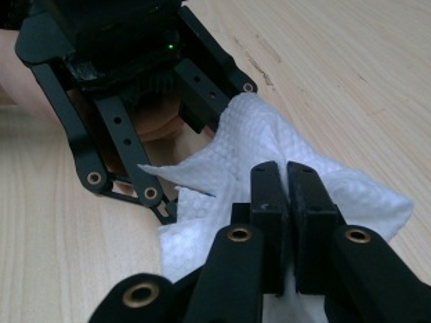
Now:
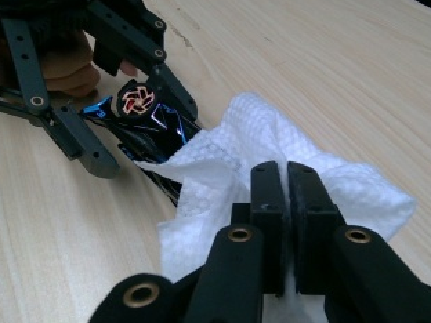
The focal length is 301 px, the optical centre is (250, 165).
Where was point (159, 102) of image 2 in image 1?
moved
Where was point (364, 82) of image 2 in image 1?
out of view
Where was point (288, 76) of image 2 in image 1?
[387, 130]
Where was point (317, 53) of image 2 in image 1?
[422, 97]
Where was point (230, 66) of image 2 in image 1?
[316, 114]
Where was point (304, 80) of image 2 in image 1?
[409, 137]
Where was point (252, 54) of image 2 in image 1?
[342, 97]
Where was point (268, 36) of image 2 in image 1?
[361, 72]
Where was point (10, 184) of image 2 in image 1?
[77, 259]
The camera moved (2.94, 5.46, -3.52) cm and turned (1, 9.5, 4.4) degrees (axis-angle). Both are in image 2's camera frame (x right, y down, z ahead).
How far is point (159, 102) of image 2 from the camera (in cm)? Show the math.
In image 1: it moved, so can't triangulate
Depth by eye ≈ 16.1 cm
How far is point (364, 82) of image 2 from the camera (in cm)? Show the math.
In image 1: out of view, so can't triangulate
Depth by eye ≈ 28.7 cm
